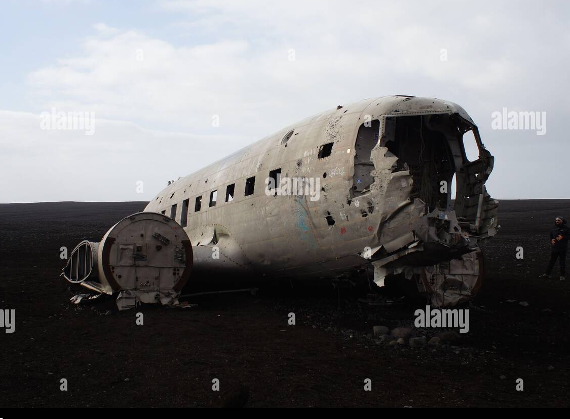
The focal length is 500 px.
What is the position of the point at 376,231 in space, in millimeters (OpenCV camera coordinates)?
(1877, 450, 10104)

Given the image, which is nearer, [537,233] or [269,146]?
[269,146]

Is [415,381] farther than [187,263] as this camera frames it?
No

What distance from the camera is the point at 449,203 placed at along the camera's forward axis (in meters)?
12.2

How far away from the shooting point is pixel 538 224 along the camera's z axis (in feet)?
134

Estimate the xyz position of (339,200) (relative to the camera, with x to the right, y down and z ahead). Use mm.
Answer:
(1189, -204, 10734)

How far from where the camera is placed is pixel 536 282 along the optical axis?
672 inches

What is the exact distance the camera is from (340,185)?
10.7 m

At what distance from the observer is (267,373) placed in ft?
27.1

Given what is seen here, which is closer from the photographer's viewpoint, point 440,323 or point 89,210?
point 440,323

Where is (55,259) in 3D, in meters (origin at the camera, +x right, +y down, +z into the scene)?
(-10.83, 2.35, 23.55)

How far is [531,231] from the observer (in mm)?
36412

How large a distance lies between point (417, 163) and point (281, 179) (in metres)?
3.44

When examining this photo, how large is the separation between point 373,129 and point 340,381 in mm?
5542

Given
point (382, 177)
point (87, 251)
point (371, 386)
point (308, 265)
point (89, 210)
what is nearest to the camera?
point (371, 386)

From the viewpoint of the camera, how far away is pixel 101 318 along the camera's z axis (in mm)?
12271

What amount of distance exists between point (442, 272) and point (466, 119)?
408 cm

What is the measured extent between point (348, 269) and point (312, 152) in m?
2.89

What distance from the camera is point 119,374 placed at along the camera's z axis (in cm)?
815

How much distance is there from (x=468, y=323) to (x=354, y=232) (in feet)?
13.8

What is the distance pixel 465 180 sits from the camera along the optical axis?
39.1 feet

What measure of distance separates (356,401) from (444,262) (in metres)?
5.58

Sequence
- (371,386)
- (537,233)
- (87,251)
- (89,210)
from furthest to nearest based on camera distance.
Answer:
(89,210) → (537,233) → (87,251) → (371,386)
